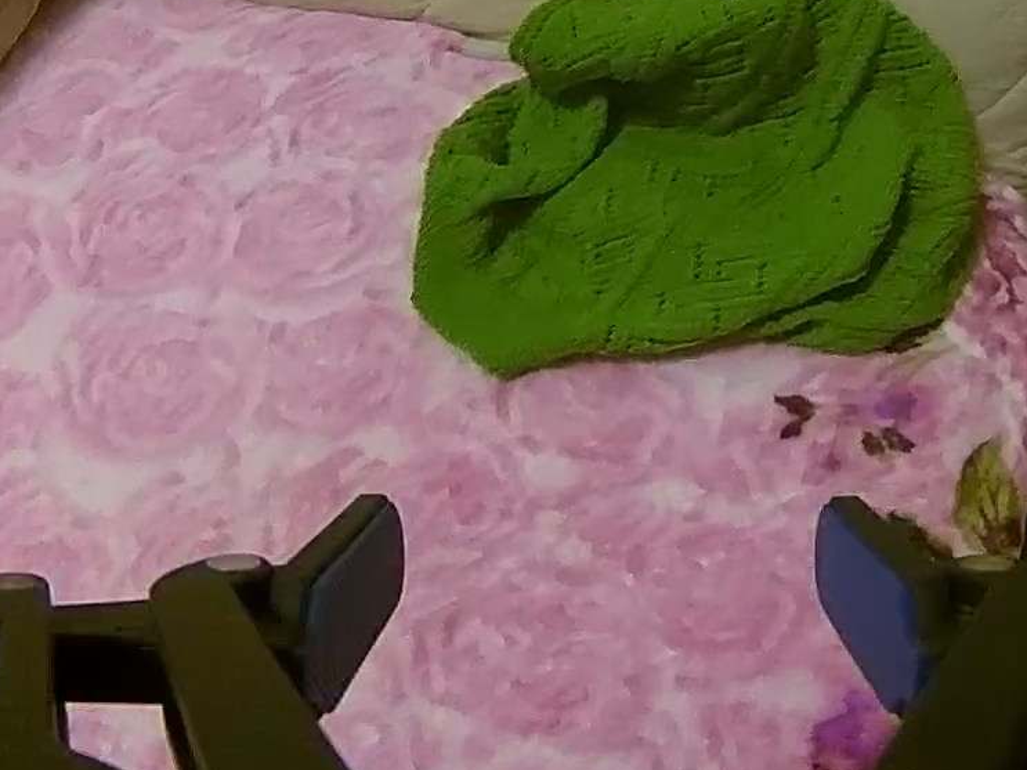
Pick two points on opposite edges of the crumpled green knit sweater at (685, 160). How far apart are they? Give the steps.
Real size ≈ 34.2 cm
Endpoints: (424, 177), (980, 141)
Size in the image = √((980 − 424)² + (177 − 141)²) = 557 px
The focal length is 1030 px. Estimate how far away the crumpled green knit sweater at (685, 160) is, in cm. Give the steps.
Depth = focal length × real size / size in the image = 1030 × 34.2 / 557 = 63.2 cm
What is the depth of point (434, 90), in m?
0.725
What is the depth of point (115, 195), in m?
0.668
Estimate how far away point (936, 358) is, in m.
0.575
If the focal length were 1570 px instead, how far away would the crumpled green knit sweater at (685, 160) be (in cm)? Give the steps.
Depth = focal length × real size / size in the image = 1570 × 34.2 / 557 = 96.4 cm
